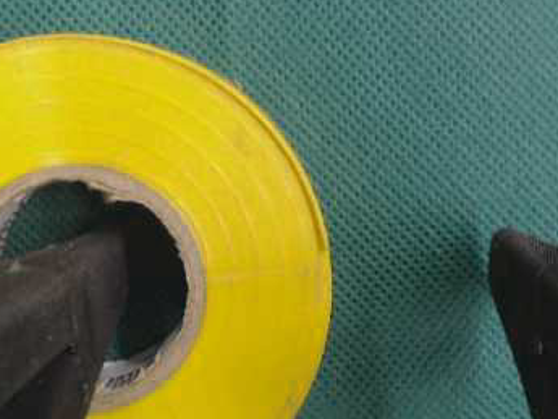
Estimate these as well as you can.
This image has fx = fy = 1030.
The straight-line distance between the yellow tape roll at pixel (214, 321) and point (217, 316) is 0.1 centimeters.
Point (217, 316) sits 15.2 centimeters from the camera.
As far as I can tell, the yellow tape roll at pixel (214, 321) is 15.2 centimeters from the camera.
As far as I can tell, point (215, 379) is 15.3 centimeters from the camera.
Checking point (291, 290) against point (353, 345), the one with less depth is point (291, 290).
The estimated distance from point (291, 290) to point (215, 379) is 1.7 centimeters.
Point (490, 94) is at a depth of 17.0 centimeters.
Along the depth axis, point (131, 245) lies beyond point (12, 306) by 4.3 centimeters.
